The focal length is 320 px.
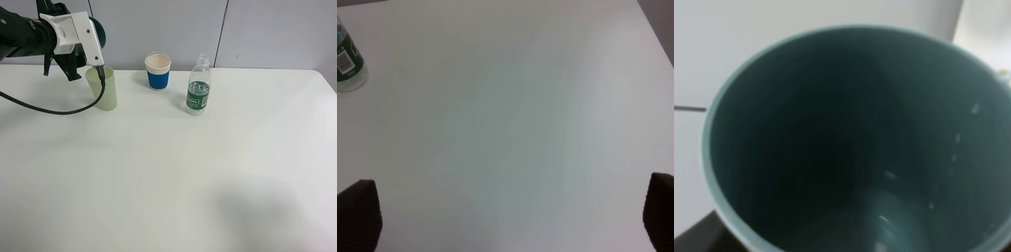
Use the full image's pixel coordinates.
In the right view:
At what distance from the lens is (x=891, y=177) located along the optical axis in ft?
0.493

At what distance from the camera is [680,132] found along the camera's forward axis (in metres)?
0.324

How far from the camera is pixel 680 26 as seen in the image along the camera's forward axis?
39.0 centimetres

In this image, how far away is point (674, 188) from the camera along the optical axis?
30.6 centimetres
